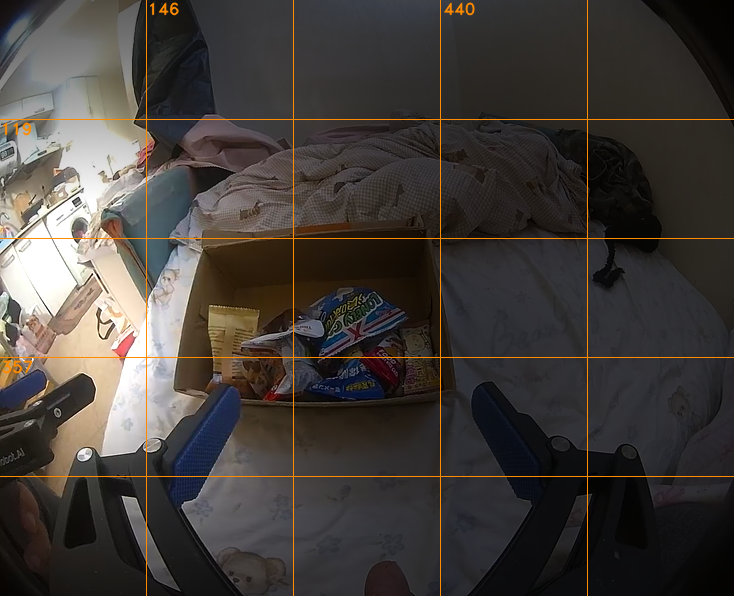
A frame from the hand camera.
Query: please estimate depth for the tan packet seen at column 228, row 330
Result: Measured from the camera, the tan packet seen at column 228, row 330 is 28.1 centimetres away.
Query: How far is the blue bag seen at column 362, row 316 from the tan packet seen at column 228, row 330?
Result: The distance of the blue bag seen at column 362, row 316 from the tan packet seen at column 228, row 330 is about 14.5 centimetres.
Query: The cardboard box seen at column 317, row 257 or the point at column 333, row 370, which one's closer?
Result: Comparing how far the point at column 333, row 370 and the cardboard box seen at column 317, row 257 are from the camera, the nearer is the point at column 333, row 370.
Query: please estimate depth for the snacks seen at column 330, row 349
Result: The z-distance from the camera to the snacks seen at column 330, row 349 is 29.4 centimetres.
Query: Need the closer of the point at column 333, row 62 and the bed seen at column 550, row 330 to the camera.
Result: Comparing the point at column 333, row 62 and the bed seen at column 550, row 330, the smaller distance from the camera belongs to the bed seen at column 550, row 330.
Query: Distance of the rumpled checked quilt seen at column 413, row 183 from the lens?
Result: From the lens, the rumpled checked quilt seen at column 413, row 183 is about 50.1 centimetres away.
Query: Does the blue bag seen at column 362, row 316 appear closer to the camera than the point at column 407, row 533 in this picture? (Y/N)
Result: N
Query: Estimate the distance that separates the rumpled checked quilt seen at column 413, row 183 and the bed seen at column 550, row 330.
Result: The distance from the rumpled checked quilt seen at column 413, row 183 to the bed seen at column 550, row 330 is 36.0 centimetres.
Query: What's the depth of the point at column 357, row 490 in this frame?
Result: The depth of the point at column 357, row 490 is 23.5 centimetres.
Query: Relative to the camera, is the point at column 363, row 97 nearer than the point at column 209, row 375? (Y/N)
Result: N
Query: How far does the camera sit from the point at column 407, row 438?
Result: The z-distance from the camera to the point at column 407, row 438 is 27.3 centimetres.
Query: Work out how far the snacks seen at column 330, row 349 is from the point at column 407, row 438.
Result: The estimated distance from the point at column 407, row 438 to the snacks seen at column 330, row 349 is 12.7 centimetres.
